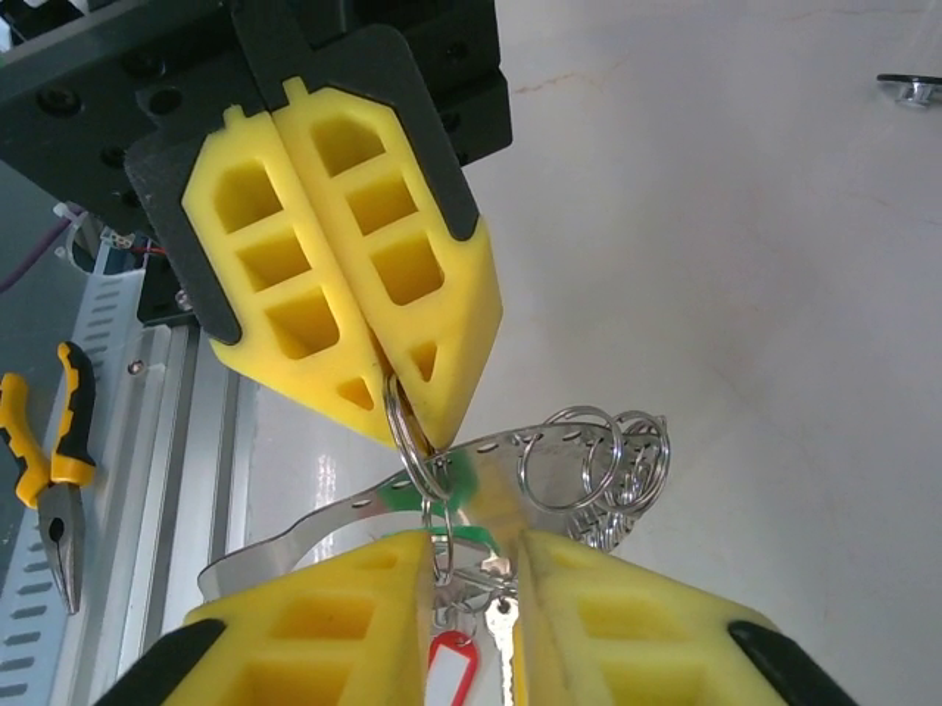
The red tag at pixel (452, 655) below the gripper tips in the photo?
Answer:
Yes.
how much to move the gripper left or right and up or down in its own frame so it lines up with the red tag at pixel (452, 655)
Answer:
0.9 centimetres left, 15.3 centimetres down.
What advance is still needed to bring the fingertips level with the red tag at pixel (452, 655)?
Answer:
Roughly 9.2 centimetres.
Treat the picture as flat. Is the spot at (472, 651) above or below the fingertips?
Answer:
Below.
